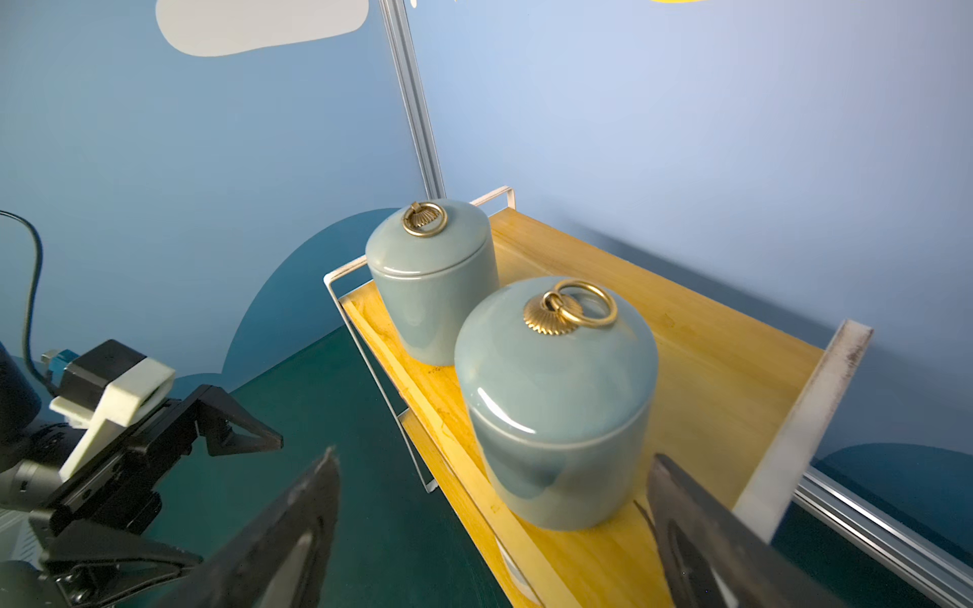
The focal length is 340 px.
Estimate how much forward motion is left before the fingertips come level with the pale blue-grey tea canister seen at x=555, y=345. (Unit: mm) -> About 34 millimetres.
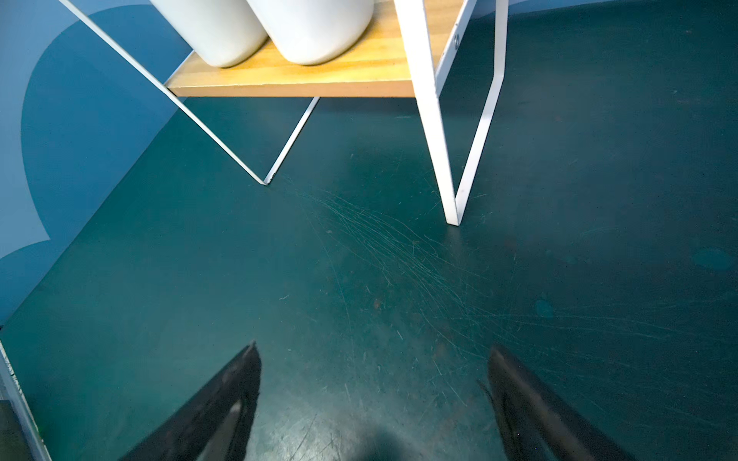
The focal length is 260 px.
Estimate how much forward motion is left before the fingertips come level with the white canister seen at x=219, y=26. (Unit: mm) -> About 189 millimetres.
